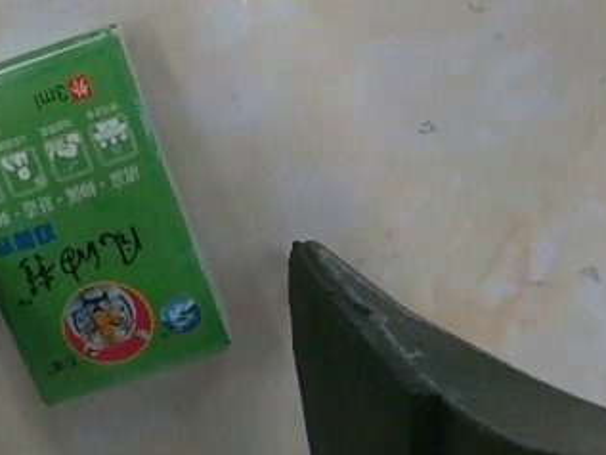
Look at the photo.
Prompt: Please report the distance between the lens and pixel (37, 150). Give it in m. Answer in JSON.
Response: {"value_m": 0.126}

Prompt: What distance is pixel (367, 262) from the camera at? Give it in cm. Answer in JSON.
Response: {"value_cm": 16.3}

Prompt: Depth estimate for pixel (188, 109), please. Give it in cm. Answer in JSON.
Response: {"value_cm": 14.6}

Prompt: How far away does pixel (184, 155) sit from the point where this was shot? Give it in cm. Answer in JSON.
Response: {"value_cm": 14.8}

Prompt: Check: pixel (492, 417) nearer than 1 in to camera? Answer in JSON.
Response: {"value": false}

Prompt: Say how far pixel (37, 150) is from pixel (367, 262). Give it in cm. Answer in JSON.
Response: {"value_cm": 6.8}

